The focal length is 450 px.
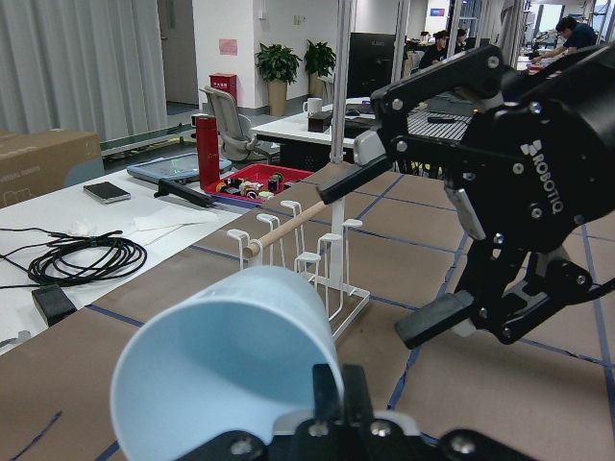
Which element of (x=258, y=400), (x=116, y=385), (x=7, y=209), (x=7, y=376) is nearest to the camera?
(x=116, y=385)

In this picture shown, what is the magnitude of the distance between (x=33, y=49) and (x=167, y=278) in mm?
3515

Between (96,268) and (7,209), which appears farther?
(7,209)

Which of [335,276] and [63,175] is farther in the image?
[63,175]

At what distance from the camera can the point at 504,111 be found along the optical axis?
0.205 meters

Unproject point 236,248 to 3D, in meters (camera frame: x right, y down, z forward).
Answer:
(-0.143, 0.031, 0.876)

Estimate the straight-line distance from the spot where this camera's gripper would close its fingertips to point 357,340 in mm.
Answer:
487

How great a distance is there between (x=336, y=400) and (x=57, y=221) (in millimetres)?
1201

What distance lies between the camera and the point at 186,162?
5.049 feet

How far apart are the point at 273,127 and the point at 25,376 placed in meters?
1.898

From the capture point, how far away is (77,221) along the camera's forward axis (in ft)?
3.718

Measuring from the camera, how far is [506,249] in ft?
0.728

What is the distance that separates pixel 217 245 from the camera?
34.87 inches

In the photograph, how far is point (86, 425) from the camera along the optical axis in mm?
482

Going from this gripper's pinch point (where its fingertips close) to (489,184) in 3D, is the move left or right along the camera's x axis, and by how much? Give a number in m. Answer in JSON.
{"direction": "right", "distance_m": 0.073}

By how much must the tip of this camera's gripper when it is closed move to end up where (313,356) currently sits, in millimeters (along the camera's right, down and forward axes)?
(-11, 0, 46)

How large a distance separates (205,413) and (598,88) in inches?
8.69

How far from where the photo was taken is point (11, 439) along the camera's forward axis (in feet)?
1.514

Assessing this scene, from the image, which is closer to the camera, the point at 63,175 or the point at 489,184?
the point at 489,184

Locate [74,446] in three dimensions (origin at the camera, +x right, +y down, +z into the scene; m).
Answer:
(-0.243, 0.221, 0.459)

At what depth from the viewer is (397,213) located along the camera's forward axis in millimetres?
1075

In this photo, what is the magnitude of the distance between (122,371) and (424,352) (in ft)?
1.724

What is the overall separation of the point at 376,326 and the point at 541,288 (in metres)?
0.447

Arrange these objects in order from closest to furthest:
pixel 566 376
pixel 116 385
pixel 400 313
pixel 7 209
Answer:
1. pixel 116 385
2. pixel 566 376
3. pixel 400 313
4. pixel 7 209

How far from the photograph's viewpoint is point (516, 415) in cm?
52.0

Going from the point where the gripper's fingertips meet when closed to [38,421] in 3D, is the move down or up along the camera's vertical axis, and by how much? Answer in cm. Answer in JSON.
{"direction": "down", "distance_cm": 14.9}

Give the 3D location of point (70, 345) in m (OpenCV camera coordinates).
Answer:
(-0.322, 0.152, 0.599)
